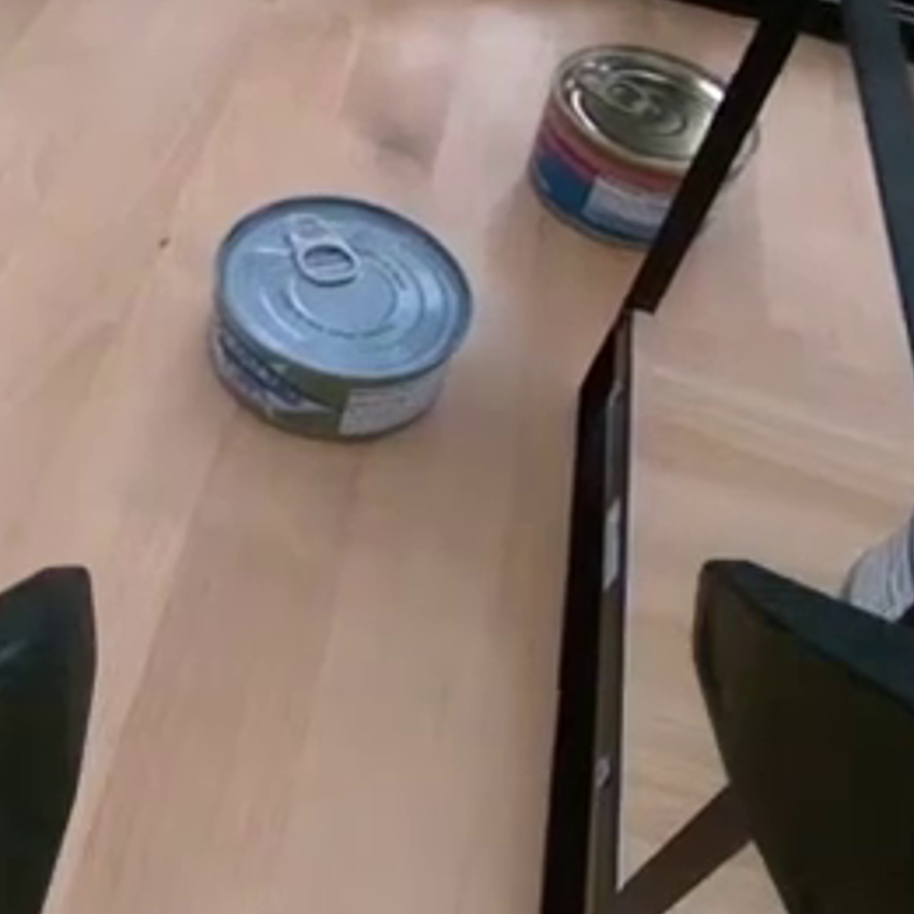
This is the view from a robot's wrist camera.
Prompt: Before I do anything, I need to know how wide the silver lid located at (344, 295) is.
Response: 8.3 cm

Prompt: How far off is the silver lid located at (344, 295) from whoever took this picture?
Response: 37.2 cm

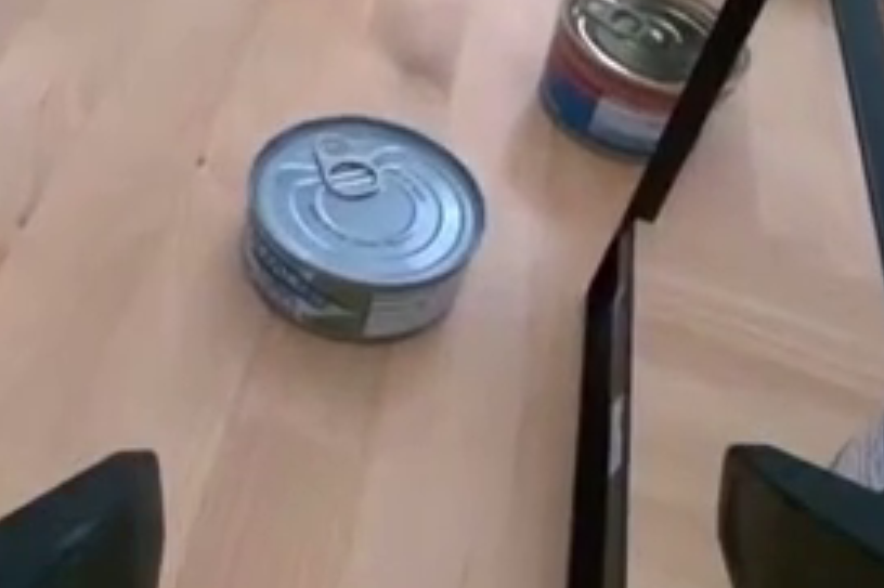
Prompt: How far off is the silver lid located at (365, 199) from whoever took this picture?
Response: 37.7 cm

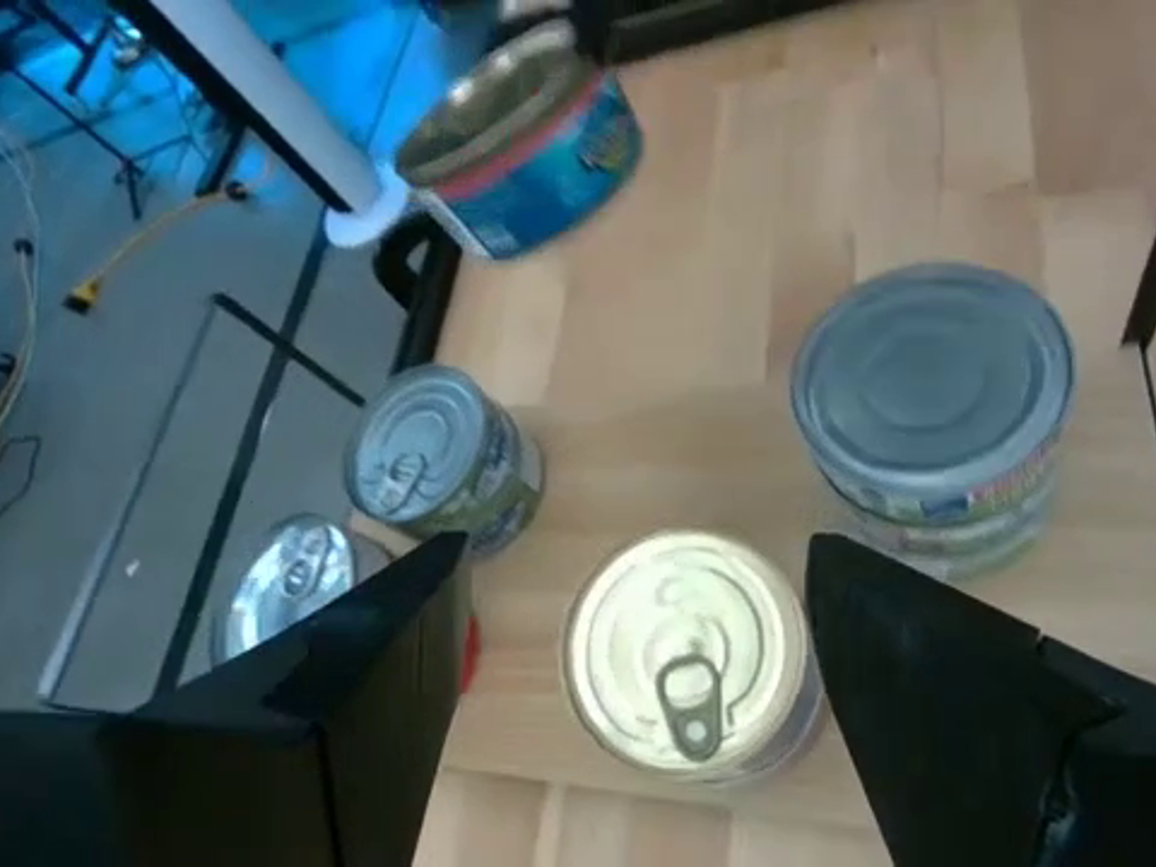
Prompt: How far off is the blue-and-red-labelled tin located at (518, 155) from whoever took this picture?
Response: 24.8 cm

